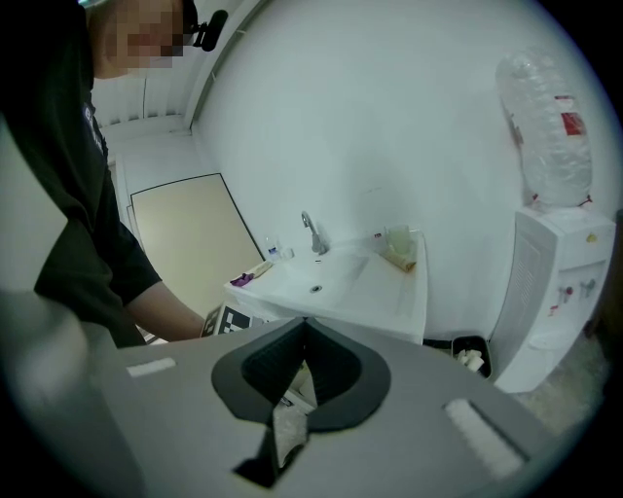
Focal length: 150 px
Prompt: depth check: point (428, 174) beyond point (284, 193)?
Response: no

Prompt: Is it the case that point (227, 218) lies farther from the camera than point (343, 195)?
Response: yes

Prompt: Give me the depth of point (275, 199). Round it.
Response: approx. 39 inches

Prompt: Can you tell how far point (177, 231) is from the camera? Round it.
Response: approx. 39 inches

